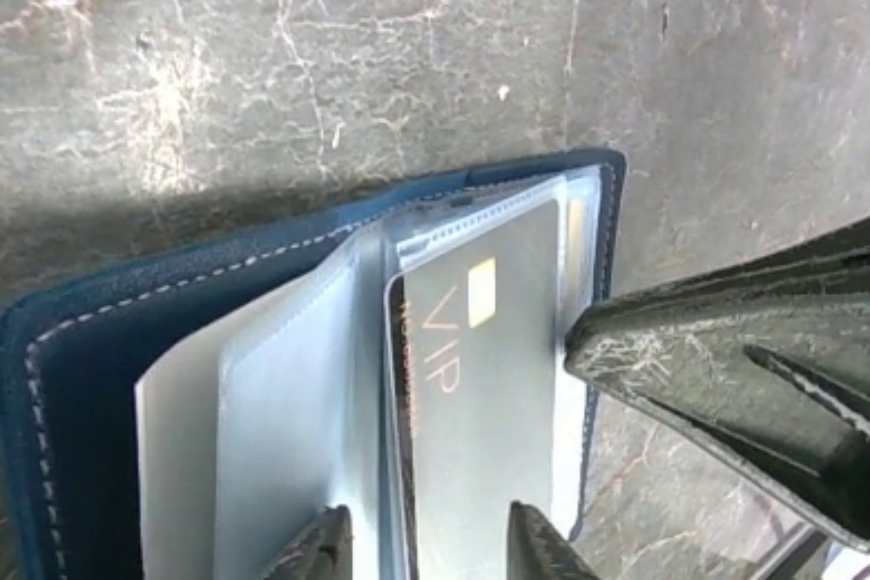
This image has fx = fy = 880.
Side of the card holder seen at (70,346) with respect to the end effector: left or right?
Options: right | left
left
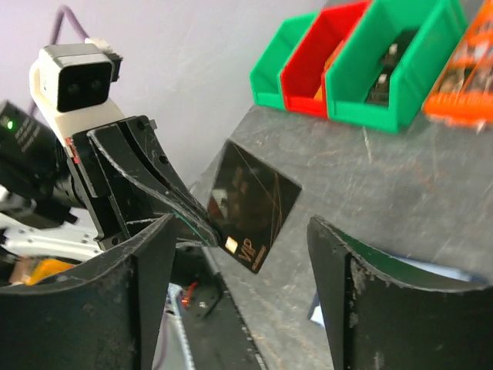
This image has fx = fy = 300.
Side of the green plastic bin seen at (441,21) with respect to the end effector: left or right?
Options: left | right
right
